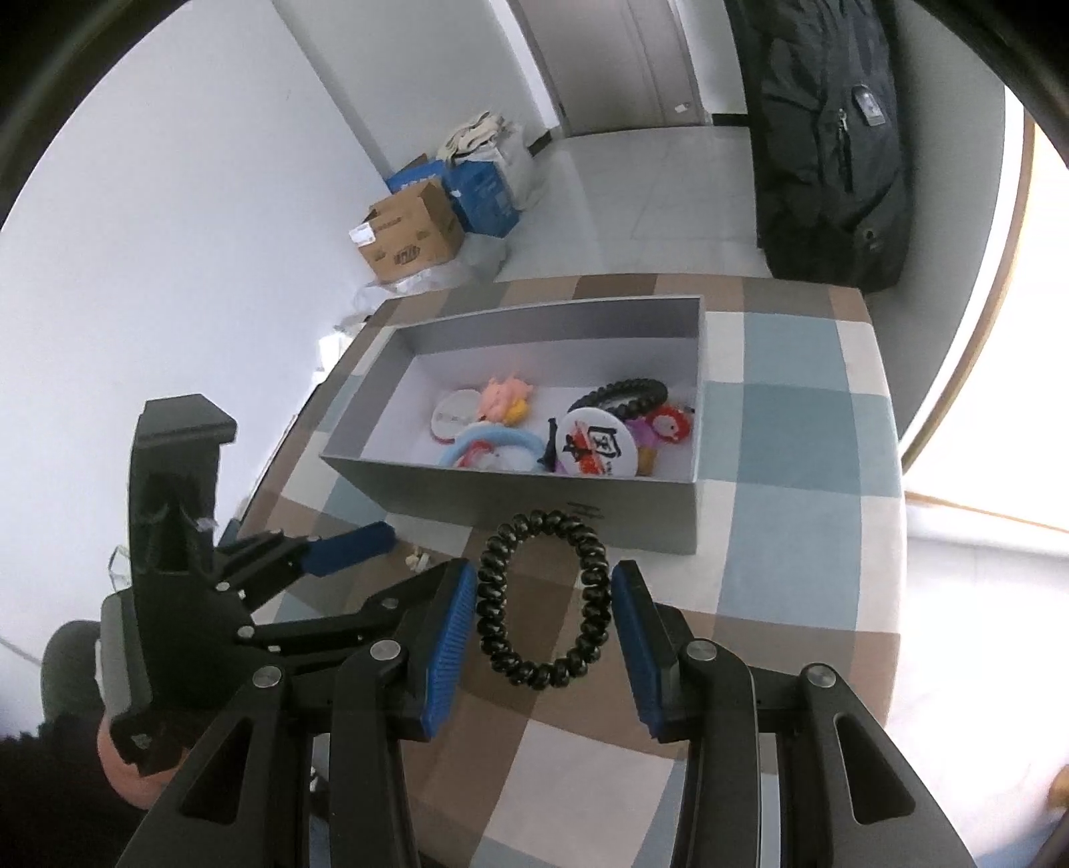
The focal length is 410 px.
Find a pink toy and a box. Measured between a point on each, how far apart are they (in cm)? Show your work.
Pink toy: at (502, 405), depth: about 22.7 cm
Box: at (409, 233), depth: about 96.5 cm
Gap across the image: about 69.8 cm
Depth gap = 96.5 - 22.7 = 73.8 cm
Straight-line distance = sqrt(gap across the image^2 + depth gap^2) = sqrt(69.8^2 + 73.8^2) = 101.6 cm
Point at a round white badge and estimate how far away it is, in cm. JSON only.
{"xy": [595, 444], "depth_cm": 18.1}
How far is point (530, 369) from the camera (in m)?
0.238
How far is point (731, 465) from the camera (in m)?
0.183
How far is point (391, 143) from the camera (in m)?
1.040
